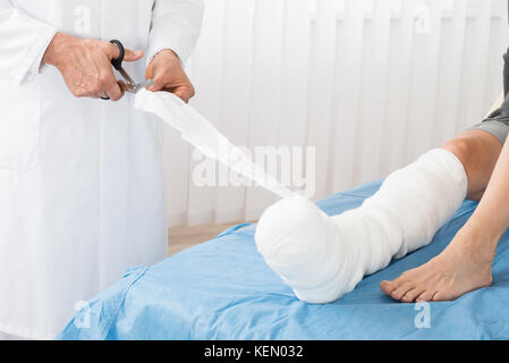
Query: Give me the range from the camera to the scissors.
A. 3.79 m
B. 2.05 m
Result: B
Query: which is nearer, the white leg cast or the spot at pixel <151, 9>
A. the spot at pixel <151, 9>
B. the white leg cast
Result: B
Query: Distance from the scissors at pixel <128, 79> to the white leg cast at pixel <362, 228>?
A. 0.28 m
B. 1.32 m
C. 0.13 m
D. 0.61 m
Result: D
